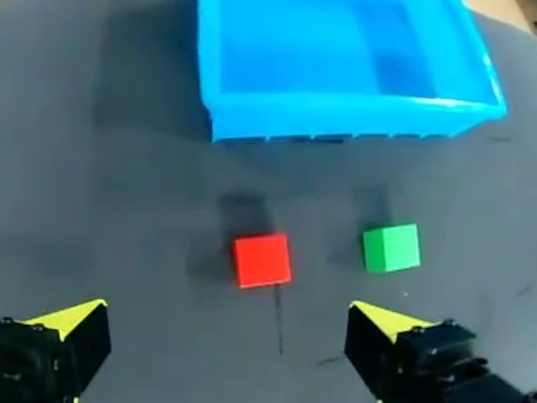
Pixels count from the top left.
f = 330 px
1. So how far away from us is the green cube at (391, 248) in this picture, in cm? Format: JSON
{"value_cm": 19.4}
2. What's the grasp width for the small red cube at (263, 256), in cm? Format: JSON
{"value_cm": 3.1}
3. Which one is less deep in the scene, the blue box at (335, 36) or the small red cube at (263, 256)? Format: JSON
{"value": "small red cube"}
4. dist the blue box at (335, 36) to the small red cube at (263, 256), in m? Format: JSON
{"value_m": 0.196}
